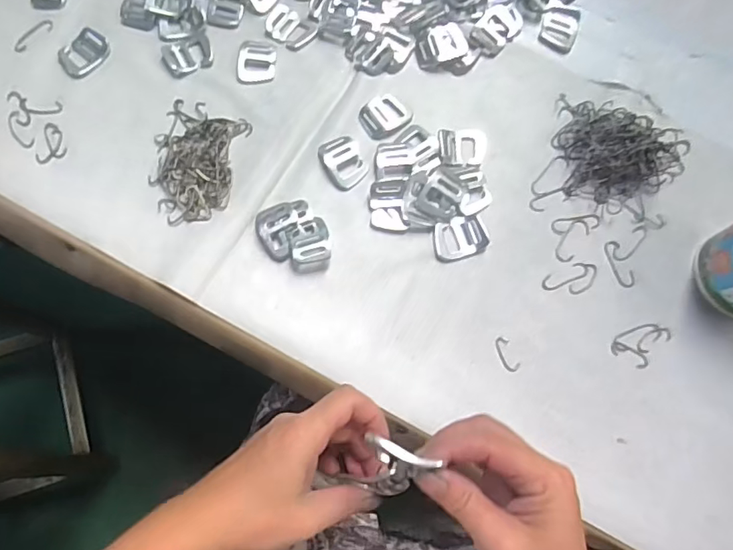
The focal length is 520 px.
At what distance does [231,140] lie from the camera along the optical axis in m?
0.457

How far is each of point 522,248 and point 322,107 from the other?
0.712 feet

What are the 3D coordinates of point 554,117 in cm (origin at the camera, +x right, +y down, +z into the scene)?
(17.3, -14.5, 50.1)

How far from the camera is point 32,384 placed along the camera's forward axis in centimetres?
108.1

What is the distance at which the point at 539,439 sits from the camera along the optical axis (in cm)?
41.5

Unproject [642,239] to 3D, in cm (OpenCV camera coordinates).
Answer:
(23.8, -3.0, 47.2)

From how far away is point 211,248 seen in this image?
1.403 feet

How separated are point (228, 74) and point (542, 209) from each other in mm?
309

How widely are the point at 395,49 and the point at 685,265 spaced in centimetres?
32.0

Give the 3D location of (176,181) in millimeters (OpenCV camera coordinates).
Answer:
(-164, -80, 440)

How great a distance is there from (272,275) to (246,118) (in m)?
0.148

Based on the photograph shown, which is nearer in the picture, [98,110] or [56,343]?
[98,110]

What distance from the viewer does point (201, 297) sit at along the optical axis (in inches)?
16.21

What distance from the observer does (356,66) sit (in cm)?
49.7

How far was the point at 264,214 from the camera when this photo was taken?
0.436 m

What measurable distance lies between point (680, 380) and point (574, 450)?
10.6 centimetres

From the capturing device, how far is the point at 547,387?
0.427m

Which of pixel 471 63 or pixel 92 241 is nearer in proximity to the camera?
pixel 92 241

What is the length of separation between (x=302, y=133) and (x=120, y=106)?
16.5 cm

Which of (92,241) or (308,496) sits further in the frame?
(92,241)

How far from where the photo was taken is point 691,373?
17.21 inches

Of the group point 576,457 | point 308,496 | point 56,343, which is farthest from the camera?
point 56,343

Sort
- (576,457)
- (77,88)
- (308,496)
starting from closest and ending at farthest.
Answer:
(308,496) < (576,457) < (77,88)
